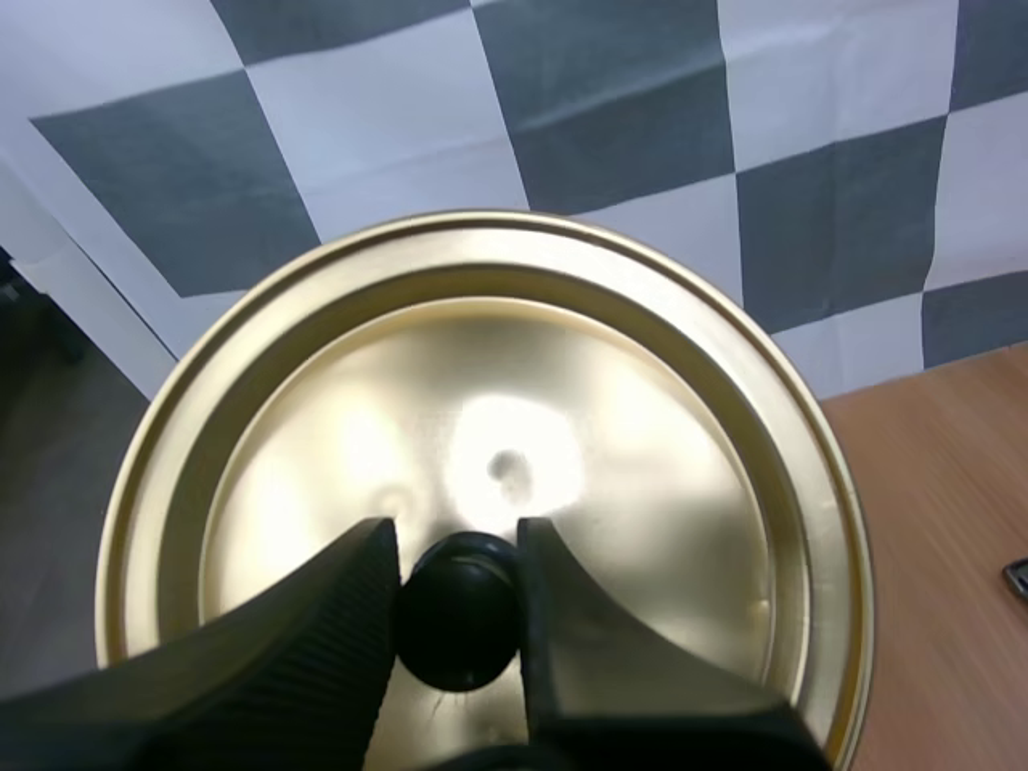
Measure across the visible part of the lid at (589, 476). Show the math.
Real size ~ 16.4 cm
Endpoints: (146, 414), (860, 514)
Size in the image = sqrt((860 - 146)**2 + (514 - 414)**2) = 721 px
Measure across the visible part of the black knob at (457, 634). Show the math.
Real size ~ 2.8 cm
Endpoints: (457, 534), (457, 691)
Size in the image = 691 - 534 = 157 px
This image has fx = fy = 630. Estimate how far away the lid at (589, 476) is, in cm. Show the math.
Depth = focal length * real size / size in the image = 630 * 16.4 / 721 = 14.3 cm
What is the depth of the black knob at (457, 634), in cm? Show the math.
Depth = focal length * real size / size in the image = 630 * 2.8 / 157 = 11.2 cm
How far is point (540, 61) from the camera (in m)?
0.386
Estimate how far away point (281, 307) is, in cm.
15.2
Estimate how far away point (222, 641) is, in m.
0.073
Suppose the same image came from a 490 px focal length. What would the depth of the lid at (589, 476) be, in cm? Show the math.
Depth = focal length * real size / size in the image = 490 * 16.4 / 721 = 11.1 cm
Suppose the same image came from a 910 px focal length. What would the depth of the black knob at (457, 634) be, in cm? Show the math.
Depth = focal length * real size / size in the image = 910 * 2.8 / 157 = 16.2 cm
